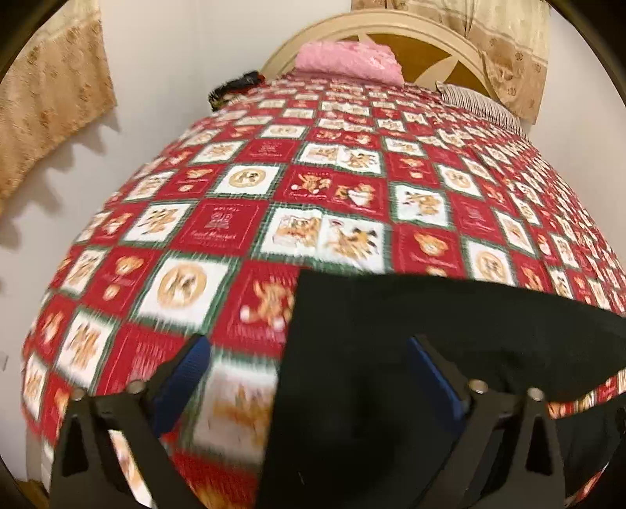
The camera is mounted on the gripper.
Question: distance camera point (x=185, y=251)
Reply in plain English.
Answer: 23.6 centimetres, roughly.

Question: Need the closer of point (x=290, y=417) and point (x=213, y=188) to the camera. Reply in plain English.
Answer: Point (x=290, y=417) is closest.

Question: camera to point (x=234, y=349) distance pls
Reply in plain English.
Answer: That's 17.9 centimetres.

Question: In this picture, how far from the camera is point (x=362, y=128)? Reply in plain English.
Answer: Approximately 44.8 centimetres.

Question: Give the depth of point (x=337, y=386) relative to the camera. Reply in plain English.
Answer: The depth is 15.5 centimetres.

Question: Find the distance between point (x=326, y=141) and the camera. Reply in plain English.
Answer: 39.6 centimetres.

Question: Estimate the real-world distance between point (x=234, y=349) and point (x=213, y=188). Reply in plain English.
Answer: Estimated: 22.7 centimetres.

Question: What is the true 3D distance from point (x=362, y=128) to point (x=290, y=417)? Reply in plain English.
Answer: Estimated: 52.4 centimetres.

